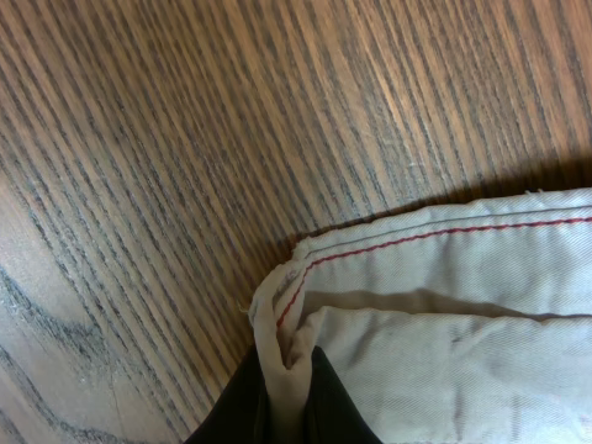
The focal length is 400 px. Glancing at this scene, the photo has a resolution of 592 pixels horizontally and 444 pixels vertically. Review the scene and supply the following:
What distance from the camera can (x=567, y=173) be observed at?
111mm

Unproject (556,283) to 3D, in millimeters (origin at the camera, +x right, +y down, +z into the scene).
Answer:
(72, 17, 112)

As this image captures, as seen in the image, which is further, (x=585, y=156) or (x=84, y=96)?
(x=585, y=156)

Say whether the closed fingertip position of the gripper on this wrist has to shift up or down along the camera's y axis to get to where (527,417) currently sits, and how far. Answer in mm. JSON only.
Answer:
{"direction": "down", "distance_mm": 24}

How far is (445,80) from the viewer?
0.337ft

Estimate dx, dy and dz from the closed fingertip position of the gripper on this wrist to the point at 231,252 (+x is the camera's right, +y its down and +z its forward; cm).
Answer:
(-1.3, -2.6, 0.6)

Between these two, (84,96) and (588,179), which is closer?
(84,96)

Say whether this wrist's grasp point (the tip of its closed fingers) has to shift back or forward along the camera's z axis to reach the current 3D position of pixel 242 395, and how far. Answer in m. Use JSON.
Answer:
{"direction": "back", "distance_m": 0.027}

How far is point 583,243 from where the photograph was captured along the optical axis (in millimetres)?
111

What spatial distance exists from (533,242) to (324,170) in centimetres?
6.1

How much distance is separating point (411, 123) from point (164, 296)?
7.6 centimetres

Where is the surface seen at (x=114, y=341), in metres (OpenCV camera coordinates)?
(-0.046, 0.030, 0.099)

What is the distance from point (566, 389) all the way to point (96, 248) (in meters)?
0.137

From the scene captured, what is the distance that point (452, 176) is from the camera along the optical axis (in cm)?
10.7

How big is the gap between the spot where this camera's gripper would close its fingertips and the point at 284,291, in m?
0.017

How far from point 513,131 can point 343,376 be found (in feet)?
0.260

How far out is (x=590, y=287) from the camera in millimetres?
114

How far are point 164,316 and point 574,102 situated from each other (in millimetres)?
122

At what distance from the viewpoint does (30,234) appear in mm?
93

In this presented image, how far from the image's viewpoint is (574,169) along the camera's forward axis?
0.112 meters

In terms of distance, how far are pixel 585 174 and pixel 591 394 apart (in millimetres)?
66

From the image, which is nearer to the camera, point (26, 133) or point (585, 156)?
point (26, 133)

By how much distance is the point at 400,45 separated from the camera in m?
0.100

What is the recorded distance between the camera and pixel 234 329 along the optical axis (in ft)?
0.340

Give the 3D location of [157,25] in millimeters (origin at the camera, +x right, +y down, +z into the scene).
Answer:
(-32, -45, 91)
